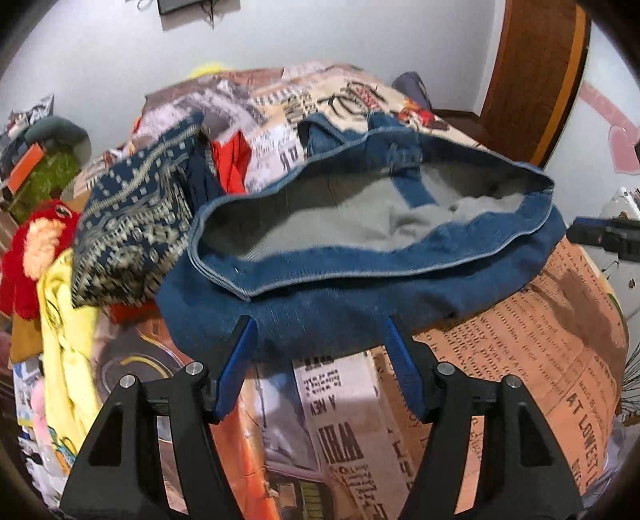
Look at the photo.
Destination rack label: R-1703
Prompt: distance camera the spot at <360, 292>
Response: Approximately 15.3 cm

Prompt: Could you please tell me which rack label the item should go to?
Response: R-1703

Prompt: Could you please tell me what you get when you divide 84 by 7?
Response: 84 divided by 7 is 12.

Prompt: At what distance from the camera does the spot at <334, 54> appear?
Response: Approximately 108.2 cm

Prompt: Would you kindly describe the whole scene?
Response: A blue denim item lies across a surface covered in newspaper-style print, with a dark patterned cloth, a yellow garment and a fuzzy red item to the left. Two black gripper jaws with blue tips reach in from the bottom. Behind the pile are a pale wall and a brown wooden door.

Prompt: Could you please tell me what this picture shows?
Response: A two-jawed gripper is held in front of a heap of fabric items and newspaper-print material, with a piece of blue denim on top.

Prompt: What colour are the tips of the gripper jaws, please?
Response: Blue

